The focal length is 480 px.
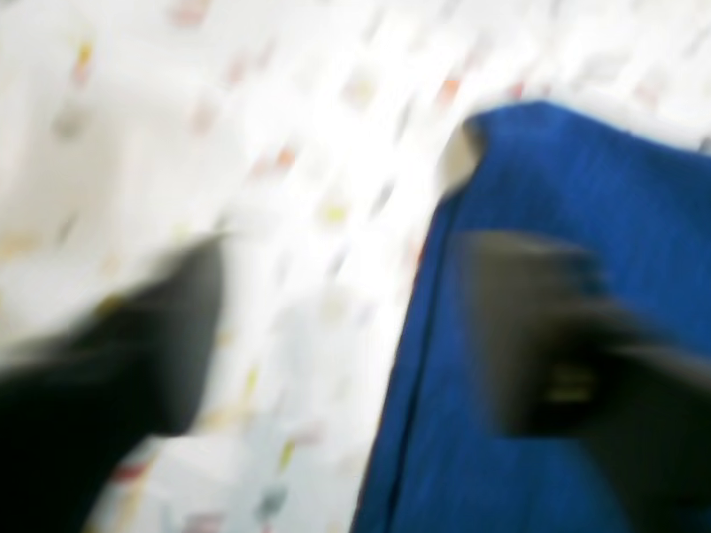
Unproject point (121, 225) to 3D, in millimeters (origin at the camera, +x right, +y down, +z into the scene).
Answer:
(-84, -15, 175)

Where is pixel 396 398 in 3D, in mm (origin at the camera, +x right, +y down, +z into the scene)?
(16, 51, 182)

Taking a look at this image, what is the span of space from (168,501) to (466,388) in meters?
0.119

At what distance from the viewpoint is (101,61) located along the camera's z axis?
0.584ft

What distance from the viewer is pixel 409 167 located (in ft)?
0.616

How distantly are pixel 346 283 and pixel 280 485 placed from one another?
80mm

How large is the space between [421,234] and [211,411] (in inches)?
4.06

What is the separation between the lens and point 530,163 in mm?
193

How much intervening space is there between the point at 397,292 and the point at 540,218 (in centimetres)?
6.5

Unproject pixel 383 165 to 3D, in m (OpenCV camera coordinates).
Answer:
(0.011, -0.039, 0.187)

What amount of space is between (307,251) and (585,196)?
0.376 ft

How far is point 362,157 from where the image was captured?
7.34 inches

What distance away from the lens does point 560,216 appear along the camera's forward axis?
0.629ft

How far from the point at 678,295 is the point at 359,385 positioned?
5.29 inches

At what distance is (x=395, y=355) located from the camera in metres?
0.183

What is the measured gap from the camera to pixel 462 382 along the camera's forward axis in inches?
7.28

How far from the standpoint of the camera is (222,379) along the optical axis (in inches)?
6.95

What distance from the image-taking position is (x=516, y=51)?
195 mm
